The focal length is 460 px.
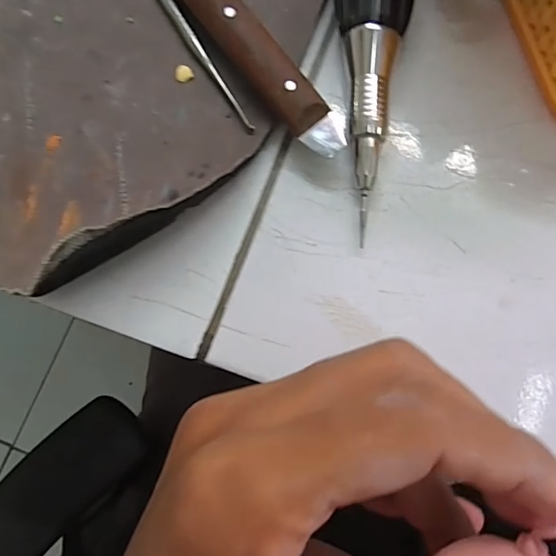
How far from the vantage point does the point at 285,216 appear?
157 mm

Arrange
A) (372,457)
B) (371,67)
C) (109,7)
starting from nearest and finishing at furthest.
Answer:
(372,457) < (371,67) < (109,7)

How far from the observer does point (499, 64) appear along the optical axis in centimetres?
15.9

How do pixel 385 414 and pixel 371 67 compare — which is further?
pixel 371 67

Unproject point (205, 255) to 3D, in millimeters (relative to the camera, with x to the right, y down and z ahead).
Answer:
(-24, -8, 157)

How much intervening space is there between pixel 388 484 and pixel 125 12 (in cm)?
17.5

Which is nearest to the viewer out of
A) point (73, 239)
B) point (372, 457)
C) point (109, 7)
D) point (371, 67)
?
point (372, 457)

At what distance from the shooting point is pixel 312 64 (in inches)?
6.53

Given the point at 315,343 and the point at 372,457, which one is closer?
the point at 372,457

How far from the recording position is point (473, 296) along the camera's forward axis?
148mm

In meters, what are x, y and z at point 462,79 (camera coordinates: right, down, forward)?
(0.067, -0.072, 0.159)

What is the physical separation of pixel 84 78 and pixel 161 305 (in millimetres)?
86

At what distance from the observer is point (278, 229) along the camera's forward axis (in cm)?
15.7

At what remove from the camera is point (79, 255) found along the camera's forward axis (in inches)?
5.23

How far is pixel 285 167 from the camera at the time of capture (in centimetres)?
16.0

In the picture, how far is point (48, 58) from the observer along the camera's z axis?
0.550 feet

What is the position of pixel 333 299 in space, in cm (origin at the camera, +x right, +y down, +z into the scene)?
(1.9, 0.7, 15.2)

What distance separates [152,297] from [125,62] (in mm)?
84

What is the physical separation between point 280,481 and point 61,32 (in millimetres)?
170

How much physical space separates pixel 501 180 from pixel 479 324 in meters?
0.050

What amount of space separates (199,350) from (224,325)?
0.43 inches

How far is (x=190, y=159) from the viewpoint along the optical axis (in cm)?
15.7

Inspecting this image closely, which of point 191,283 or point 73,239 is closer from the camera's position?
point 73,239
